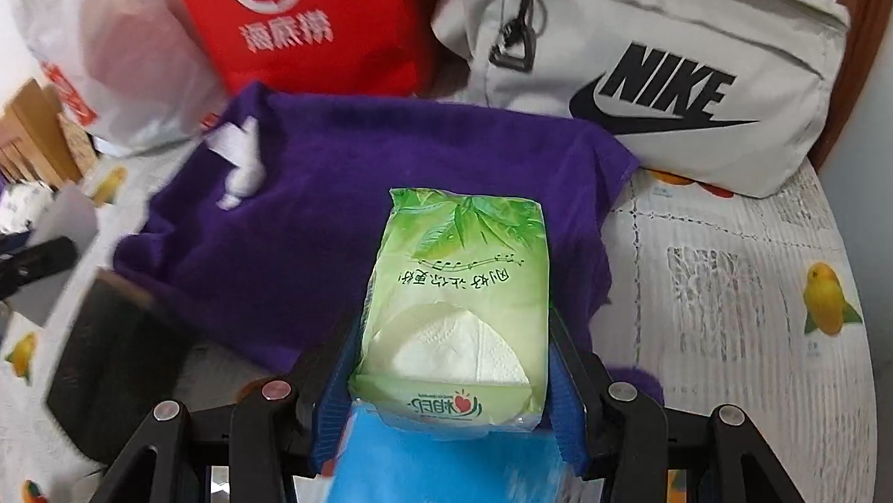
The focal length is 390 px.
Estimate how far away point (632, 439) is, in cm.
6.1
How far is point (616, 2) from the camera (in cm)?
20.5
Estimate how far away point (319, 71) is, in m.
0.321
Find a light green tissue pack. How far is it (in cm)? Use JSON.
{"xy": [457, 302], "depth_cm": 10.3}
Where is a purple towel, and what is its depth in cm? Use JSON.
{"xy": [266, 274], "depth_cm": 24.5}
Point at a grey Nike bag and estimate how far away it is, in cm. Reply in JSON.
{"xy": [621, 22], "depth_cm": 20.9}
